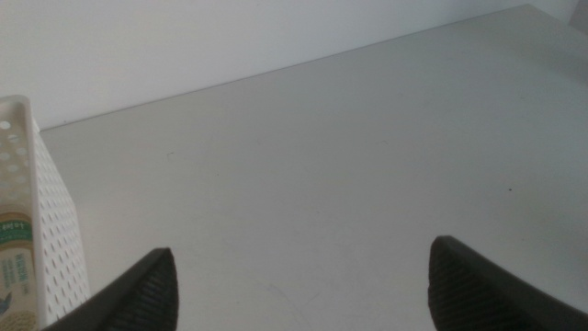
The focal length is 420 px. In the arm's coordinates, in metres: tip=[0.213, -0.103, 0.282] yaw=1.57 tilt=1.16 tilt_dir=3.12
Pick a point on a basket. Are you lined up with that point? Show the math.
Basket: at (33, 189)
Where the gripper would land if lowered vertically: below the picture
Gap right in the picture ≈ -0.193 m
Gap up in the picture ≈ 0.148 m
Picture right, in the arm's axes = (cos(yaw), sin(yaw)) = (cos(1.57), sin(1.57)) = (0.001, 1.000)
Picture up, in the arm's axes = (-sin(yaw), cos(yaw)) = (-1.000, 0.001)
Move = gap right × picture right + gap up × picture up = -0.193 × (0.001, 1.000) + 0.148 × (-1.000, 0.001) = (-0.148, -0.193) m
Goal = tip + move = (0.213, -0.103) + (-0.148, -0.193) = (0.065, -0.296) m
Length of the move = √((-0.148)² + (-0.193)²) = 0.243 m
Lined up (within 0.02 m)? 0.243 ≥ 0.02, so no
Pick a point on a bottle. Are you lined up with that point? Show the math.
Bottle: at (16, 263)
Where the gripper would land if lowered vertically: below the picture
Gap right in the picture ≈ -0.233 m
Gap up in the picture ≈ 0.134 m
Picture right, in the arm's axes = (cos(yaw), sin(yaw)) = (cos(1.57), sin(1.57)) = (0.001, 1.000)
Picture up, in the arm's axes = (-sin(yaw), cos(yaw)) = (-1.000, 0.001)
Move = gap right × picture right + gap up × picture up = -0.233 × (0.001, 1.000) + 0.134 × (-1.000, 0.001) = (-0.134, -0.233) m
Goal = tip + move = (0.213, -0.103) + (-0.134, -0.233) = (0.079, -0.336) m
Length of the move = √((-0.134)² + (-0.233)²) = 0.269 m
Lined up (within 0.02 m)? 0.269 ≥ 0.02, so no
